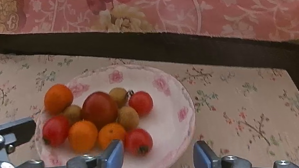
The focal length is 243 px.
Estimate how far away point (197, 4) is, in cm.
31.7
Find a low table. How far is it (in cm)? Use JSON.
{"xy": [246, 111], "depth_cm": 29.2}
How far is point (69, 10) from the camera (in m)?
0.37
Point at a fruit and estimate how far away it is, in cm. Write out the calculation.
Pixel: (99, 121)
Edges: (85, 100), (116, 119)
Span in the image = sqrt((116 - 85)^2 + (119 - 100)^2) = 36 px
Actual span ≈ 4.2 cm
Depth = focal length * actual span / span in the image = 243 * 4.2 / 36 = 28.4 cm
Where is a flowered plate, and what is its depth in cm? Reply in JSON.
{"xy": [181, 121], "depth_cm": 26.5}
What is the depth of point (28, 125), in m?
0.15
